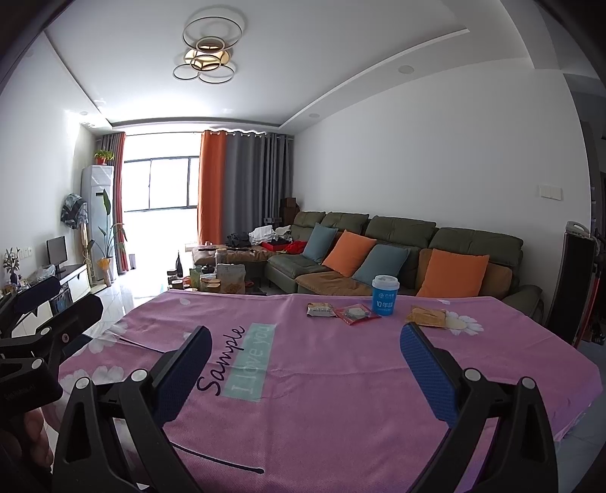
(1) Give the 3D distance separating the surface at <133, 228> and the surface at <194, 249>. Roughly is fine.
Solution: approximately 6 ft
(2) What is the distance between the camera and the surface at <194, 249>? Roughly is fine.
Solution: approximately 9 ft
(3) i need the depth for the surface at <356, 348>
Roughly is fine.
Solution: approximately 1 ft
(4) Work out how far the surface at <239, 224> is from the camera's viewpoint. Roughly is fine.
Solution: approximately 13 ft
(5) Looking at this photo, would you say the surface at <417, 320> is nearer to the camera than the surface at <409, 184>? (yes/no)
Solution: yes
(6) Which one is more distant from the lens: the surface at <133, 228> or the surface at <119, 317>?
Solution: the surface at <133, 228>
